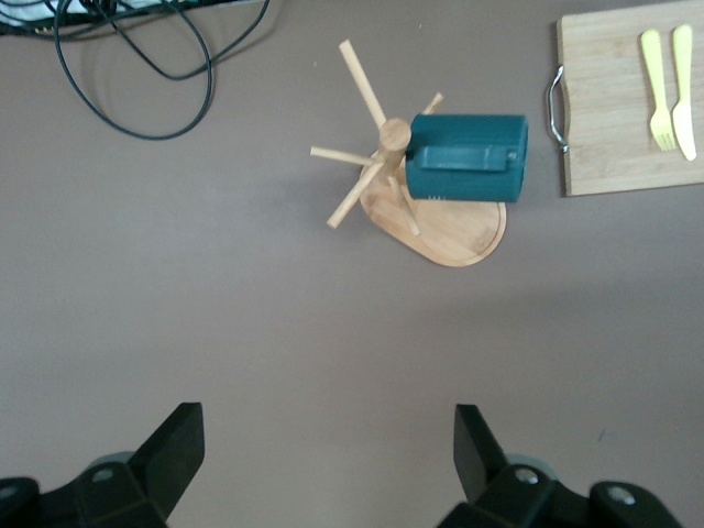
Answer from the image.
Estimate depth: point (369, 439).
Answer:
~64.7cm
What's the camera depth reading for point (539, 227)?
Answer:
~60.6cm
Estimate how far from the lens point (123, 124) is.
Answer:
~62.1cm
